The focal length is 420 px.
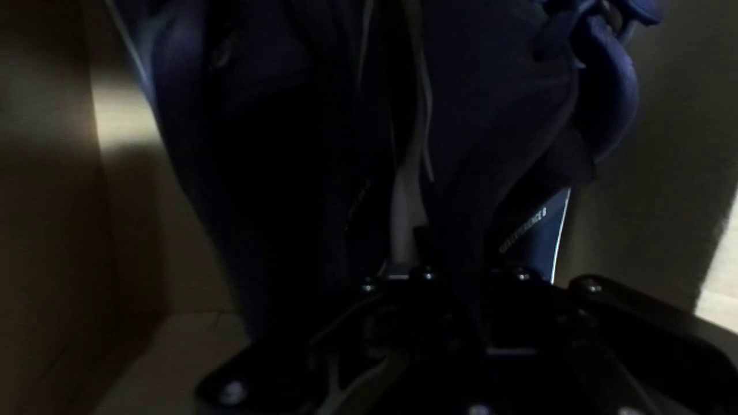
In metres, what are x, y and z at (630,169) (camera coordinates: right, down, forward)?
(0.109, -0.017, 0.178)

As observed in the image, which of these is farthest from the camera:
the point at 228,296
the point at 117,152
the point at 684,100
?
the point at 228,296

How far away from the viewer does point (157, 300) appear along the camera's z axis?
0.218 metres

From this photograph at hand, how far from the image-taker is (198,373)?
0.190 metres

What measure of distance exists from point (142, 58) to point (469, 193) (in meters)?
0.095

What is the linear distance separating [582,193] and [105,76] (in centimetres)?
22.9

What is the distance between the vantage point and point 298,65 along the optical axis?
0.113 metres

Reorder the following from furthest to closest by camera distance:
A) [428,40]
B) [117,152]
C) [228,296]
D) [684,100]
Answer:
[228,296] → [117,152] → [684,100] → [428,40]

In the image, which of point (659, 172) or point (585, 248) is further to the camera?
point (585, 248)

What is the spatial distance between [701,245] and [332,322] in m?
0.135

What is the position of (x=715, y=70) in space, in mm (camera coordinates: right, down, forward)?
(110, -45, 136)

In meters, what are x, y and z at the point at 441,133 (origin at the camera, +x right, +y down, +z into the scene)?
(0.021, -0.024, 0.132)

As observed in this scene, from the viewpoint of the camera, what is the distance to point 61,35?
0.552 feet

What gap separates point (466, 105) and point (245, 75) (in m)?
0.064

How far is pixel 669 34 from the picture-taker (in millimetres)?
151

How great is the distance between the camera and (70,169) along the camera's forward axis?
0.163m

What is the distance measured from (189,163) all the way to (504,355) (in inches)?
3.70

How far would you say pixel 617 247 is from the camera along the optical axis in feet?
0.625

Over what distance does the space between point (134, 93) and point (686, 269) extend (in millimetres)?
241

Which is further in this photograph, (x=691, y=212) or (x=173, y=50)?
(x=691, y=212)

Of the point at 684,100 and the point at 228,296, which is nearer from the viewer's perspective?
the point at 684,100

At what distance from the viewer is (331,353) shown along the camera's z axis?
3.93 inches

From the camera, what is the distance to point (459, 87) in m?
0.128
